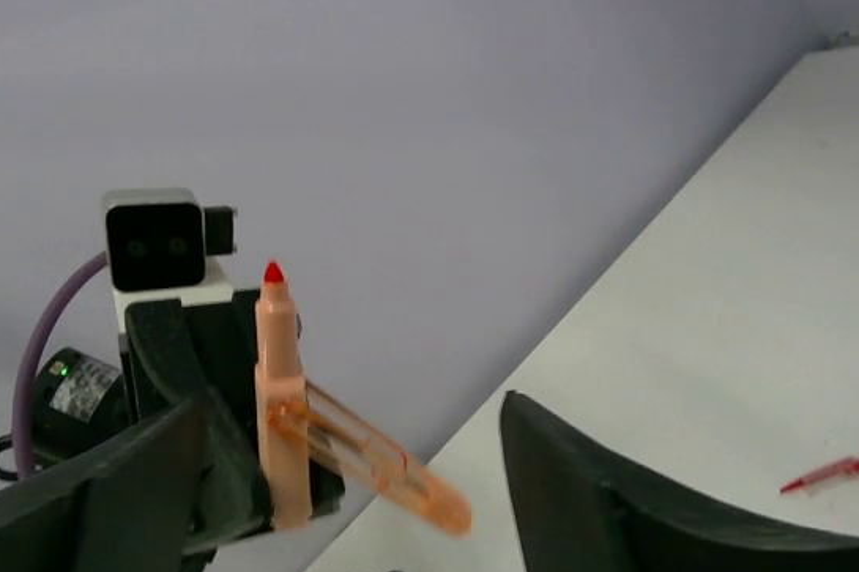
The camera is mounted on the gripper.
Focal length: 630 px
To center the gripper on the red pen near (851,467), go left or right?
right

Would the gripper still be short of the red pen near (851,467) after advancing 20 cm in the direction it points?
No

